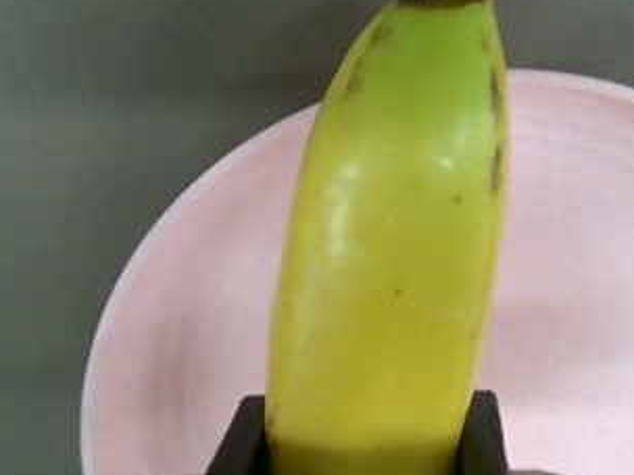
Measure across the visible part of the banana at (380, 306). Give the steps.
True span ≈ 3.4 cm
Opposite edges: (277, 293), (486, 321)
Span in the image = √((486 - 277)² + (321 - 293)²) = 211 px
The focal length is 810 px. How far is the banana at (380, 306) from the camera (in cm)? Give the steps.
Distance = focal length · true span / span in the image = 810 · 3.4 / 211 = 13.1 cm
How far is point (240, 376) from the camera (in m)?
0.21
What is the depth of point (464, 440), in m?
0.14
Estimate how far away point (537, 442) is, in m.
0.21
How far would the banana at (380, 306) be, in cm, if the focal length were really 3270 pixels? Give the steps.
Distance = focal length · true span / span in the image = 3270 · 3.4 / 211 = 52.7 cm
